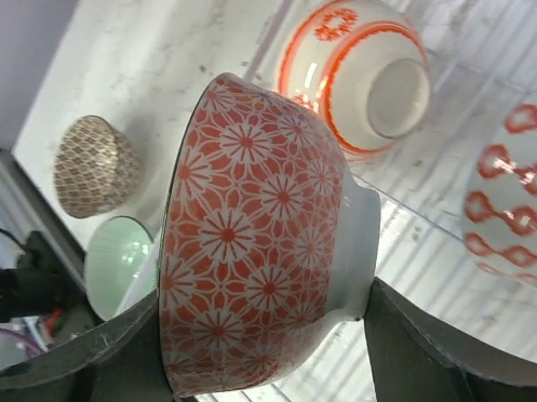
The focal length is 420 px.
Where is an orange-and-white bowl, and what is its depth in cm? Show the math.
Position in the image: (367, 72)
Endpoints: (301, 19), (419, 122)
Size in the image = √((419 − 301)² + (122 − 19)²) = 157 px
Actual size ≈ 9.7 cm
Distance = focal length × actual size ÷ size in the image = 420 × 9.7 ÷ 157 = 25.9 cm
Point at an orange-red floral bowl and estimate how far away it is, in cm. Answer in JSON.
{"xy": [254, 245], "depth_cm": 10.8}
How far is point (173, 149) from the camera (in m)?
0.485
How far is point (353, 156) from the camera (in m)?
0.286
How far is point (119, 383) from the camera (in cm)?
8.7
